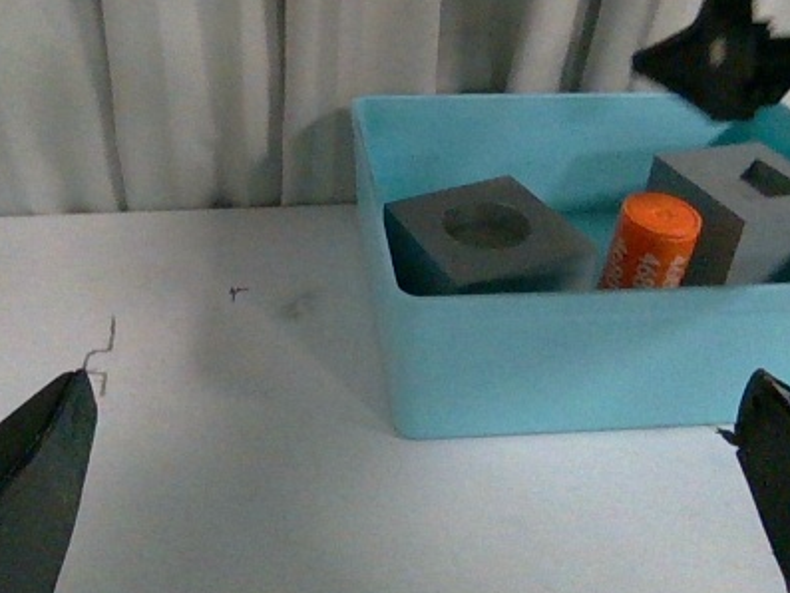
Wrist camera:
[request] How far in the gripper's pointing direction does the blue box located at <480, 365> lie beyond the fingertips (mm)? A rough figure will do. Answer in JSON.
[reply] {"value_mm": 228}
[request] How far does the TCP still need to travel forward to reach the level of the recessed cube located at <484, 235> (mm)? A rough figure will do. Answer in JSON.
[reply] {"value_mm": 326}
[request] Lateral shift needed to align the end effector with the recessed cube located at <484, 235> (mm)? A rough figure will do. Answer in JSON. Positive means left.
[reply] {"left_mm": -85}
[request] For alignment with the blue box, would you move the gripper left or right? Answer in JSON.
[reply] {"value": "right"}
